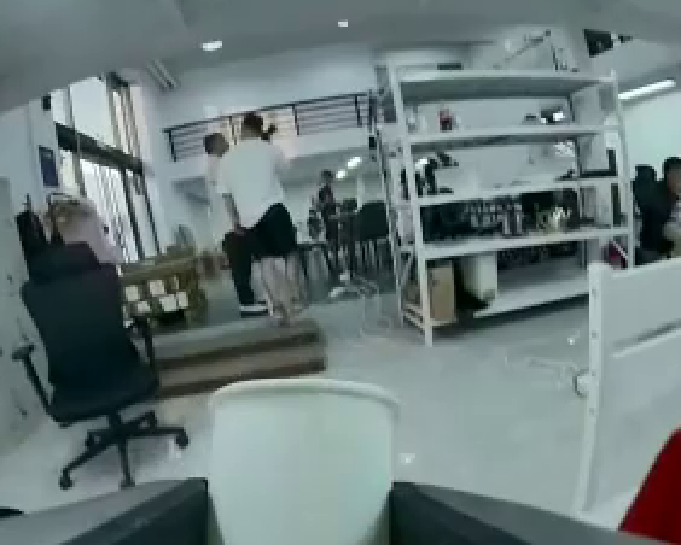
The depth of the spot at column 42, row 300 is 1.48 m.
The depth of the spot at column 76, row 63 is 2.35 m.
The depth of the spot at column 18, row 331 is 1.92 m.
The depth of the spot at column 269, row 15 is 2.57 m.
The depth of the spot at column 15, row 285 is 1.99 m.
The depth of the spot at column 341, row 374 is 2.23 m.
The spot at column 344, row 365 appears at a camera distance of 2.36 m.
